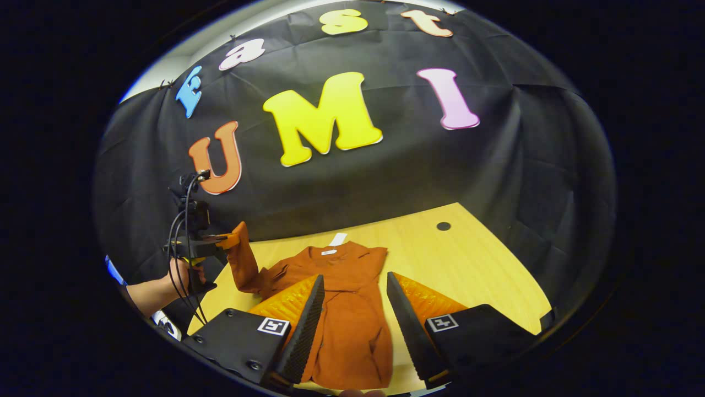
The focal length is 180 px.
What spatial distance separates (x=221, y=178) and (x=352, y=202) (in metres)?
0.569

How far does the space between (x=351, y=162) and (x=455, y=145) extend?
1.296ft

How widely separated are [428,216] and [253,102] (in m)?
0.854

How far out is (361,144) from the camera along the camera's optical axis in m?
0.543

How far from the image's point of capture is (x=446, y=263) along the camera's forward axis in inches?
16.49

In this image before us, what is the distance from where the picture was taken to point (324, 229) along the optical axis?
743mm

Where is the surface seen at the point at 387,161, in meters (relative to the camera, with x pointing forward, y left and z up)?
(0.574, -0.114, 0.158)

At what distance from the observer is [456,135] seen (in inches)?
20.65

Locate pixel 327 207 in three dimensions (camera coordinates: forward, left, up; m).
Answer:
(0.671, 0.099, -0.020)

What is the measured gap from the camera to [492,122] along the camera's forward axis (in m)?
0.483

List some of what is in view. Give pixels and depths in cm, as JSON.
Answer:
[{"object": "table", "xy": [474, 264], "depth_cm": 37.4}, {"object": "garment", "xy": [347, 325], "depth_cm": 30.6}]

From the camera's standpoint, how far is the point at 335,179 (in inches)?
23.76

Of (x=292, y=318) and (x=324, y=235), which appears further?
(x=324, y=235)

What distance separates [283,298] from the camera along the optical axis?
0.101m

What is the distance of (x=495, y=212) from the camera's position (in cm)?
66.1

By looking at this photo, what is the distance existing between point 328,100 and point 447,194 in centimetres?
60.7

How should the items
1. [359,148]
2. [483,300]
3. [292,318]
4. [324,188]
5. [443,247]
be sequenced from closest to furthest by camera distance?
[292,318]
[483,300]
[443,247]
[359,148]
[324,188]

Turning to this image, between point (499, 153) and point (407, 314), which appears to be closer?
point (407, 314)
